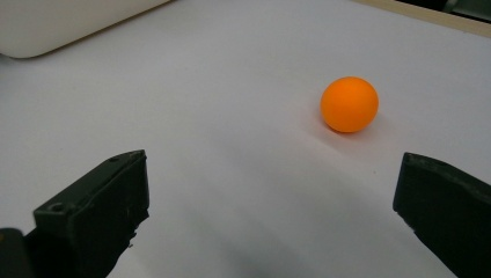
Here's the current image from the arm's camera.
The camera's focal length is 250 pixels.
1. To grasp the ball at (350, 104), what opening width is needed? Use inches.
Looks like 1.5 in.
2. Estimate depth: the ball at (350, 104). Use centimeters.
Close to 17.2 cm.
